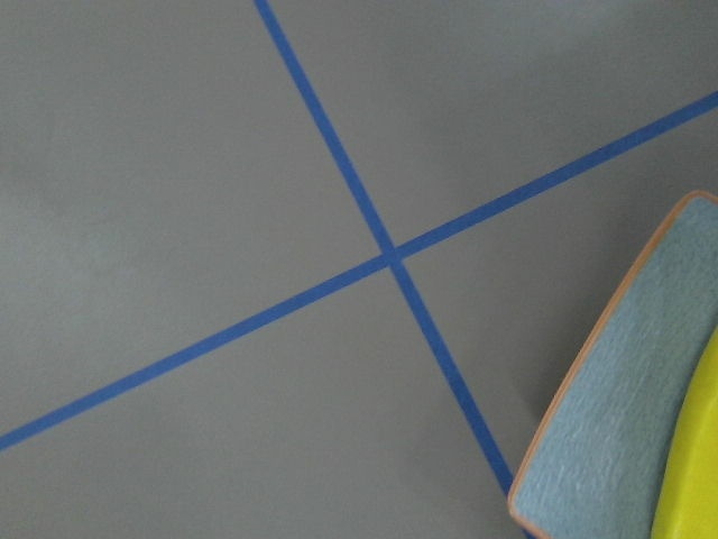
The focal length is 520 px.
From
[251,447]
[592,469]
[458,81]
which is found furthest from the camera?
[458,81]

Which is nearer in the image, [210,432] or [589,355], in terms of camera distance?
[589,355]

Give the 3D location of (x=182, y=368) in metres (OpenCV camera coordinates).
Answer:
(-0.125, 0.069, 0.369)

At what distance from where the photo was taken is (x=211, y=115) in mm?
400

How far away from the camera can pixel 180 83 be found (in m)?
0.408

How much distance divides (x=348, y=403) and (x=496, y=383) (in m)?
0.099

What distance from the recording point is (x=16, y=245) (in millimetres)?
403

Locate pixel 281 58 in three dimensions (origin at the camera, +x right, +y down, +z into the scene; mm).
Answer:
(-60, -164, 400)

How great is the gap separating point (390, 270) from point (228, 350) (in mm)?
128

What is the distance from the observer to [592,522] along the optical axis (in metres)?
0.270

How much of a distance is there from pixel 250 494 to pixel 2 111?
14.38 inches

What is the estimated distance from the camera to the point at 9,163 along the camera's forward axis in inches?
16.39

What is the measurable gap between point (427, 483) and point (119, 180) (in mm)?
315

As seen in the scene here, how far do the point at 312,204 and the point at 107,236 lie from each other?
0.159m

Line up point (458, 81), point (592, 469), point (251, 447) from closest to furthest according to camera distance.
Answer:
point (592, 469), point (251, 447), point (458, 81)

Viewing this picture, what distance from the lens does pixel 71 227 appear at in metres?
0.399

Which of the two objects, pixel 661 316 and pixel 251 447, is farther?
pixel 251 447

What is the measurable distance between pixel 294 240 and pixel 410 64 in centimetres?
15.7

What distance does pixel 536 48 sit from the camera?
376 millimetres

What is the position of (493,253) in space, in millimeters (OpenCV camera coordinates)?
(91, -13, 355)

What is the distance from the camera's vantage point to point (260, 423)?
355mm

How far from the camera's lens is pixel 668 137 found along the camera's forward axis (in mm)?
352

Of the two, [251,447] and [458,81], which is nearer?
[251,447]
